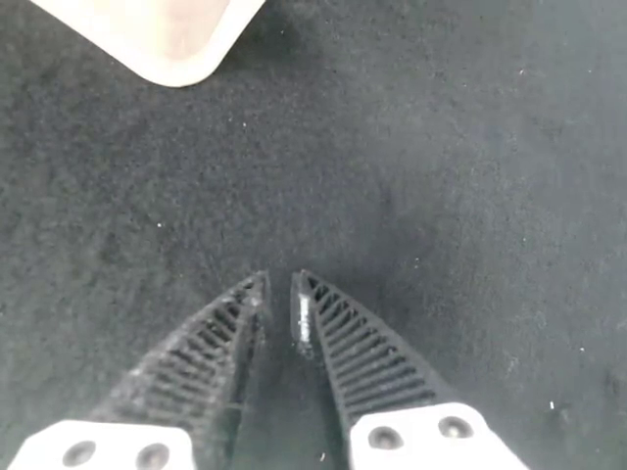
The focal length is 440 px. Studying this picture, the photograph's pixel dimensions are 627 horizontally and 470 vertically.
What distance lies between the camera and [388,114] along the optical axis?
18.5cm

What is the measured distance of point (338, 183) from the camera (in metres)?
0.172

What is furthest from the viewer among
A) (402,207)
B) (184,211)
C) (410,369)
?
(402,207)

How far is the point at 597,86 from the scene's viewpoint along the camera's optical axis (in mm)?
234

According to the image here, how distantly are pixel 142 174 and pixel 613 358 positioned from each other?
0.221 meters

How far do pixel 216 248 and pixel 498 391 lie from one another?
12.8 cm

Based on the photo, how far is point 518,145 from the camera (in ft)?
0.681

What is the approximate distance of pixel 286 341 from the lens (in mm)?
146

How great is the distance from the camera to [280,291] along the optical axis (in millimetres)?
155

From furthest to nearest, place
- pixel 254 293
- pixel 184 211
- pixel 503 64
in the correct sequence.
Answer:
pixel 503 64 → pixel 184 211 → pixel 254 293

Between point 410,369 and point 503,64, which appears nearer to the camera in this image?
point 410,369

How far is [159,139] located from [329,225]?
67mm

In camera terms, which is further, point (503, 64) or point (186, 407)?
point (503, 64)

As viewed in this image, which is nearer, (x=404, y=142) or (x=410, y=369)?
(x=410, y=369)

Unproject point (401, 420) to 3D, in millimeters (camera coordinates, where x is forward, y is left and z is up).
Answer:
(80, -17, -35)

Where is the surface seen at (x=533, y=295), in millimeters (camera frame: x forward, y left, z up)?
(197, -99, -30)

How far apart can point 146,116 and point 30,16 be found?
47mm

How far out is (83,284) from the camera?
0.136 meters

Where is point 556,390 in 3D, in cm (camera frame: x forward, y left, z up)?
(19.3, -10.8, -7.0)

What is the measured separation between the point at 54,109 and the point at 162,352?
9.1 centimetres

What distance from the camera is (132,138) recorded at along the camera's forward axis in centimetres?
14.8

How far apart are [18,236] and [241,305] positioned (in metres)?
0.072

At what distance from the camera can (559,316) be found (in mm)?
200
